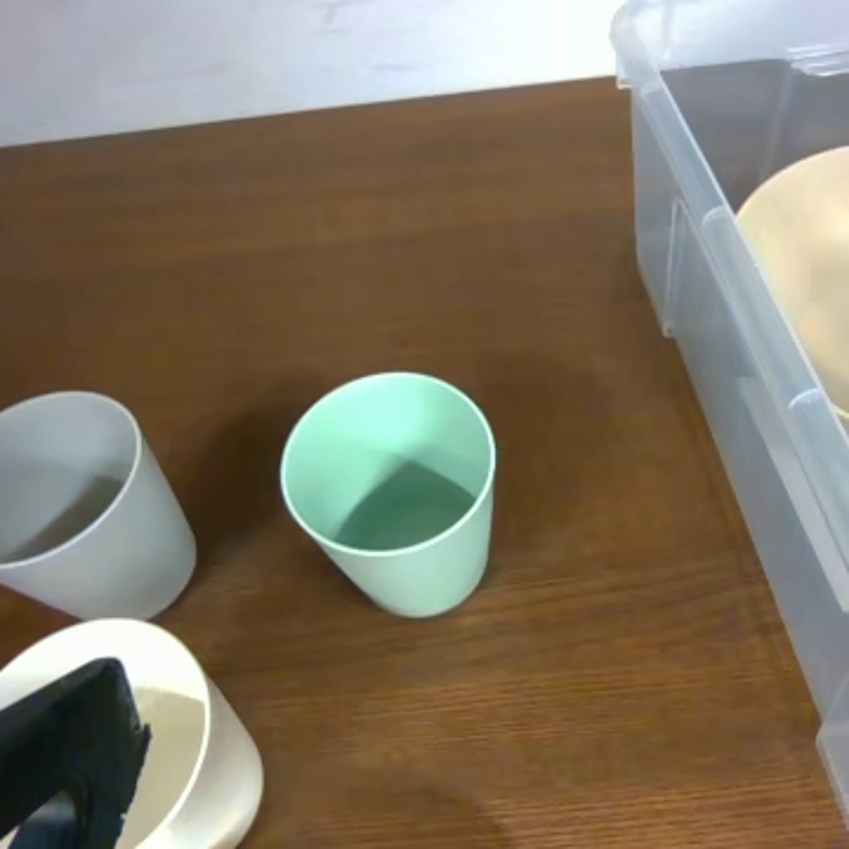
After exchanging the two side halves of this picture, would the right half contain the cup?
yes
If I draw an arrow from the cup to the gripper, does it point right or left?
right
